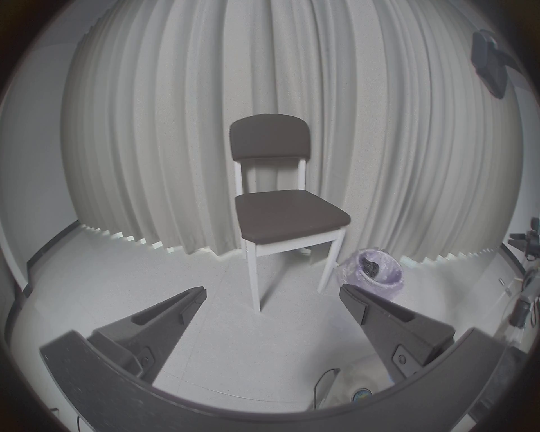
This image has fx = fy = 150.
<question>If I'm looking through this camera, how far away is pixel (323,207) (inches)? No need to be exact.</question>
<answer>20 in</answer>
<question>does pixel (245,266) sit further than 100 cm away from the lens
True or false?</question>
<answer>false</answer>
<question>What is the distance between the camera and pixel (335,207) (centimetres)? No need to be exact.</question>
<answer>51 cm</answer>
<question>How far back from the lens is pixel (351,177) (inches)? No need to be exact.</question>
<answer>25 in</answer>
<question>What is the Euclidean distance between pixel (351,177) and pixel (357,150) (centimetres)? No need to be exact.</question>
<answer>13 cm</answer>
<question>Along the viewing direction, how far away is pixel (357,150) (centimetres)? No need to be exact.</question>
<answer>56 cm</answer>
